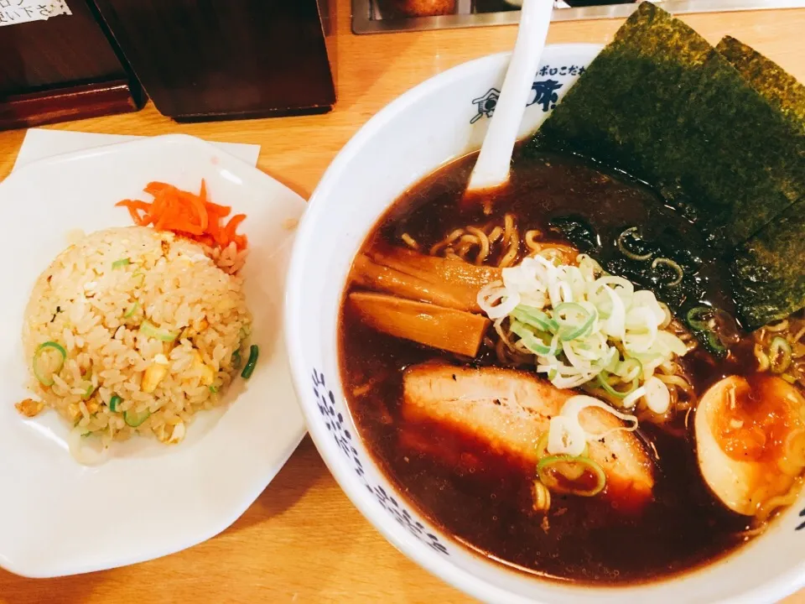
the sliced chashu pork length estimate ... 9.1cm
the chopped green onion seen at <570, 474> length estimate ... 2.3cm
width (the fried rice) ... 9.5cm
